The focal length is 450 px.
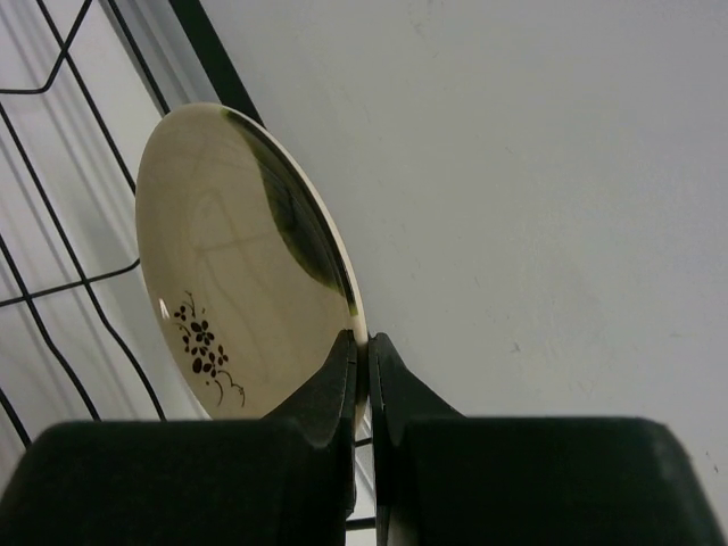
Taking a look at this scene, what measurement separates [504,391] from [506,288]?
0.083 m

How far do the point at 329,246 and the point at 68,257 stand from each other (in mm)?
195

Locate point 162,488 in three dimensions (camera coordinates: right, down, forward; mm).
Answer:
(-15, 15, 31)

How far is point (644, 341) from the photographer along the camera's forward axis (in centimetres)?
28.2

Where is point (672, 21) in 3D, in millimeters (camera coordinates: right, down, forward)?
(158, -136, 233)

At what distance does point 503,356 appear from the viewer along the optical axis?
33.4 centimetres

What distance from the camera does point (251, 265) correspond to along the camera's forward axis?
7.01 inches

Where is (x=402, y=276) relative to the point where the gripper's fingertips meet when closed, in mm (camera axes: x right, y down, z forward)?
(27, -23, 210)

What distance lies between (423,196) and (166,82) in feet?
0.744

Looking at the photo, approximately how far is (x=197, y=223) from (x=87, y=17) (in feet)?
0.834

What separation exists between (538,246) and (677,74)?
120 millimetres

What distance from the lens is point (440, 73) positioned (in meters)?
0.301

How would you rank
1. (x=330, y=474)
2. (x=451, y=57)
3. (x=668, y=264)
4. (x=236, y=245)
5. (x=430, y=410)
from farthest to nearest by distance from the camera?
(x=451, y=57) → (x=668, y=264) → (x=236, y=245) → (x=430, y=410) → (x=330, y=474)

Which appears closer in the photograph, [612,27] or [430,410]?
[430,410]

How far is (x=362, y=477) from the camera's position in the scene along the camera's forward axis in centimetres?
11.7

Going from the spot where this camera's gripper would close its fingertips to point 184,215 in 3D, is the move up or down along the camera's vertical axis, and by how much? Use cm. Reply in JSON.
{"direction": "up", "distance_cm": 4.8}

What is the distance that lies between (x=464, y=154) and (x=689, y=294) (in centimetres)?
16.3

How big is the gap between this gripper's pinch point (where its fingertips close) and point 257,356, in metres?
0.068

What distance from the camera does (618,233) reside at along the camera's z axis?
27.3 cm

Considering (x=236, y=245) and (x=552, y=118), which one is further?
(x=552, y=118)

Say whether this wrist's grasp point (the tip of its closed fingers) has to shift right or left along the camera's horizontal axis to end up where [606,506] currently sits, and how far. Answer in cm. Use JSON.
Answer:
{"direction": "right", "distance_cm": 1.9}

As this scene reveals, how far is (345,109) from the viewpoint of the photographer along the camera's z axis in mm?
345

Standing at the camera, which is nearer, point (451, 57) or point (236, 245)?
point (236, 245)

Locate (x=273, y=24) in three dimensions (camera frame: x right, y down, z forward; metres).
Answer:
(-0.080, -0.205, 0.358)

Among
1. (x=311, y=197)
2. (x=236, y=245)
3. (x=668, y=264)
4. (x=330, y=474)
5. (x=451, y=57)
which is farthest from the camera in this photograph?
(x=451, y=57)

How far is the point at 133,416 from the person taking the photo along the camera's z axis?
0.792 ft

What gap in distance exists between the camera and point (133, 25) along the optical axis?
35.0 centimetres
